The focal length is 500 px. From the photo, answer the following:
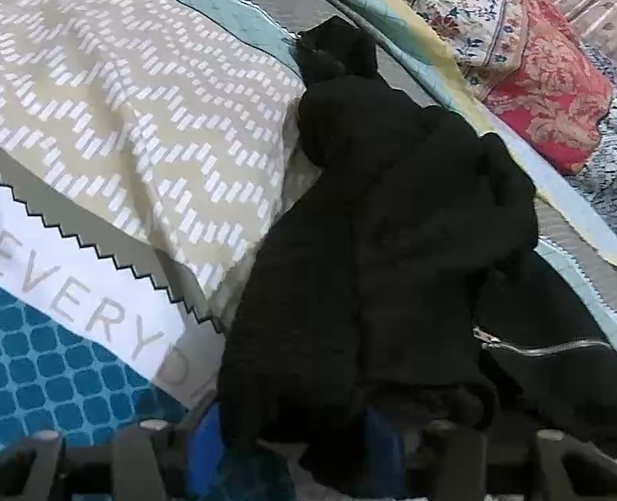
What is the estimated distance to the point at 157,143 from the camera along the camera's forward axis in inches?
9.97

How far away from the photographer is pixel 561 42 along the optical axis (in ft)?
2.129

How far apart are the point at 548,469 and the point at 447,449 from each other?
2.0 cm

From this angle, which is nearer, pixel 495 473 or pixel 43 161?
pixel 495 473

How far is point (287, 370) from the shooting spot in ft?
0.492

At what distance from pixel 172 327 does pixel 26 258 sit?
6.7cm

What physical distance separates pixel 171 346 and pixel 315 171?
0.174 metres

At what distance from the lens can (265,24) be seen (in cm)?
43.5

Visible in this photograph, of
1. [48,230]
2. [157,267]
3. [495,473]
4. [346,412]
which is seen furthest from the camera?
[157,267]

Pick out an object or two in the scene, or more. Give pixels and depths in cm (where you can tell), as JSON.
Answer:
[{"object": "silver zipper", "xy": [540, 347]}, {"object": "bed", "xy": [33, 69], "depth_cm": 22.9}, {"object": "black pants", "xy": [387, 255]}]

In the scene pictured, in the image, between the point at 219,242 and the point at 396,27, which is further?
the point at 396,27

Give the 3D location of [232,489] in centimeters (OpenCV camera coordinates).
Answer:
(-2.9, 9.2, 17.6)

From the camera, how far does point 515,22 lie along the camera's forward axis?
60.7cm

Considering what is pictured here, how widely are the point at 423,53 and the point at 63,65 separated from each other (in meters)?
0.454

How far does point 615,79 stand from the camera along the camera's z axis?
86.5 centimetres

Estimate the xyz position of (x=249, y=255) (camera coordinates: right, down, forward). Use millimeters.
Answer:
(-30, 3, 253)

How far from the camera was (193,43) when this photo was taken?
0.346 metres

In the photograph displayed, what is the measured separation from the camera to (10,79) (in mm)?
213
